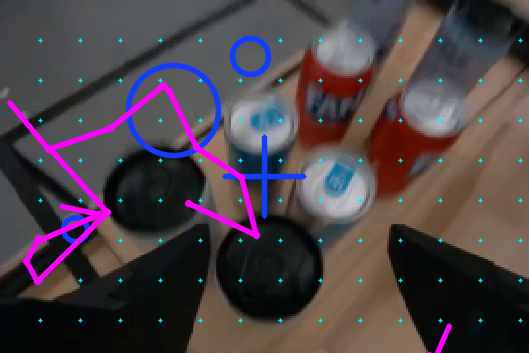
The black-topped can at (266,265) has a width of five centimetres.
